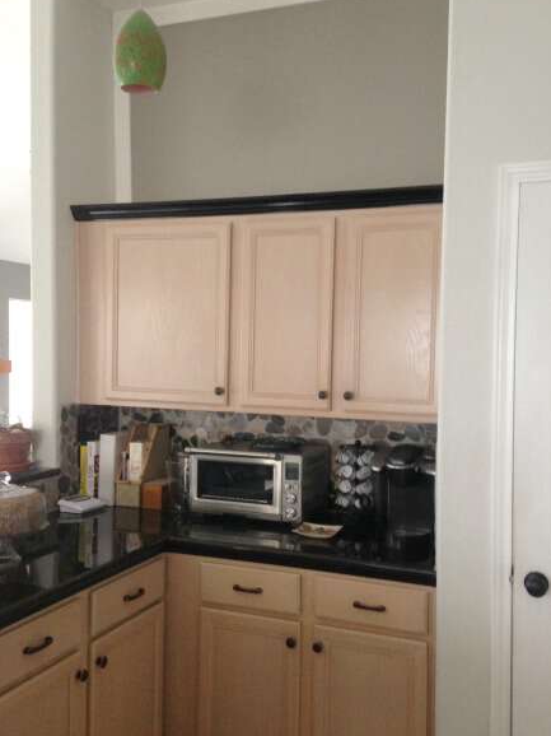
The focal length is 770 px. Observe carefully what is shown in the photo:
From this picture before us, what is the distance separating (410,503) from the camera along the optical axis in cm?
268

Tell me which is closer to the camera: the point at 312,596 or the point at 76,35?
the point at 312,596

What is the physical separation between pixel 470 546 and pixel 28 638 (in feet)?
4.12

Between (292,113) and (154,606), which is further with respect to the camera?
(292,113)

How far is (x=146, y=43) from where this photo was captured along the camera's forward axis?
2.53 m

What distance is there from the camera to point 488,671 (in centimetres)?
221

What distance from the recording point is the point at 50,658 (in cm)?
213

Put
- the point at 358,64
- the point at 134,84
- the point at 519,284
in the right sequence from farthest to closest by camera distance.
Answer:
1. the point at 358,64
2. the point at 134,84
3. the point at 519,284

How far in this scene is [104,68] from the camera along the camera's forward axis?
11.1 ft

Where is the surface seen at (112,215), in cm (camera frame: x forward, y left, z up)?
(309, 65, 61)

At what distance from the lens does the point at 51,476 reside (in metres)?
3.05

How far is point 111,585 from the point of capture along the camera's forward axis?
241cm

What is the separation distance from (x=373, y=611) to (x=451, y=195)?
1.31 metres

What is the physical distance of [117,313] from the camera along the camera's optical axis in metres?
3.10

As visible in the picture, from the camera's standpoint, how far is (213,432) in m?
3.30

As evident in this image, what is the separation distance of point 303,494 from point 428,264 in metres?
0.95

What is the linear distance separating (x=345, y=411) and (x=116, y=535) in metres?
0.92

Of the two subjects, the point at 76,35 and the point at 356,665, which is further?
the point at 76,35

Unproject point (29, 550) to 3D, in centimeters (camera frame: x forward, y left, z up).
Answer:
(247, 79, -59)

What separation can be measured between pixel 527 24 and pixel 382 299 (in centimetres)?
97

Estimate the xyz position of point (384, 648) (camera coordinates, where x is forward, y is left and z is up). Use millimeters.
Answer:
(2414, -347, -891)

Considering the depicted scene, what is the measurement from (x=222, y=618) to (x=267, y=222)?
1428 mm

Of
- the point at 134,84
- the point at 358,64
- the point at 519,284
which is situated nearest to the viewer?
the point at 519,284
